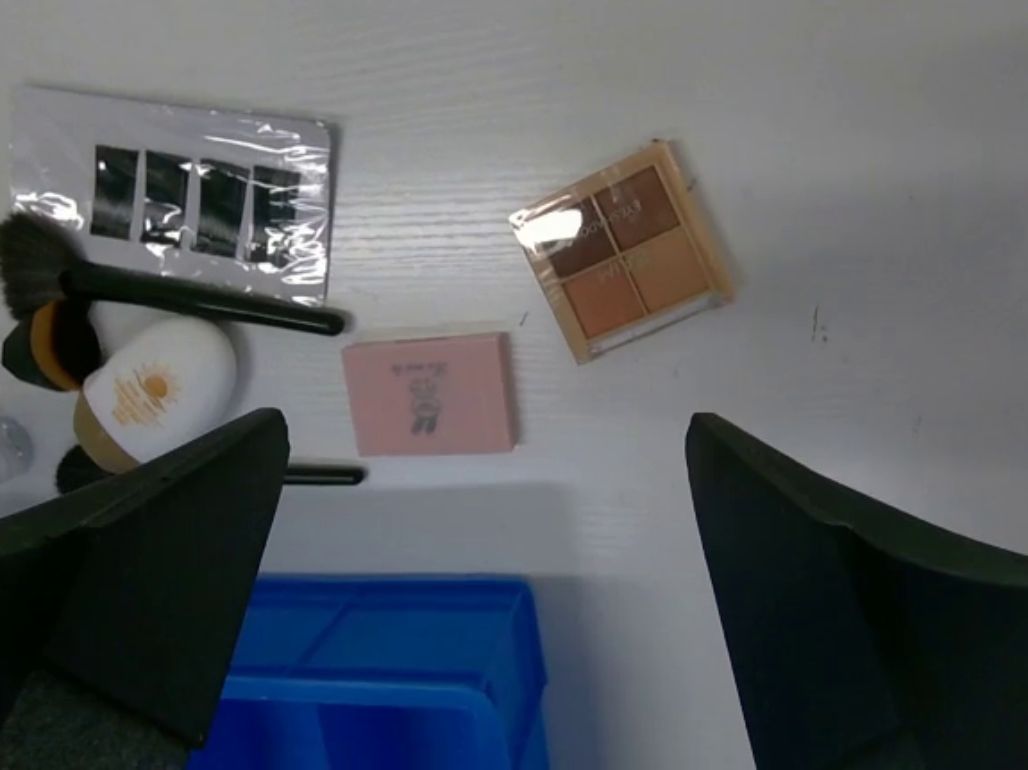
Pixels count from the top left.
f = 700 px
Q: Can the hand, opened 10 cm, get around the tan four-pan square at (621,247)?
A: Yes.
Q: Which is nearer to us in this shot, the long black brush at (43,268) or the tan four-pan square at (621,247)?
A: The tan four-pan square.
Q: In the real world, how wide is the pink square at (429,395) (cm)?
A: Approx. 5.2 cm.
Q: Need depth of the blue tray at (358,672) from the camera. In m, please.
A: Approx. 0.267 m.
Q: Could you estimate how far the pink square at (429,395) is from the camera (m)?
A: Approx. 0.308 m.
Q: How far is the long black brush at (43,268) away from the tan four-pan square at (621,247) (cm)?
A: Approx. 28.1 cm.
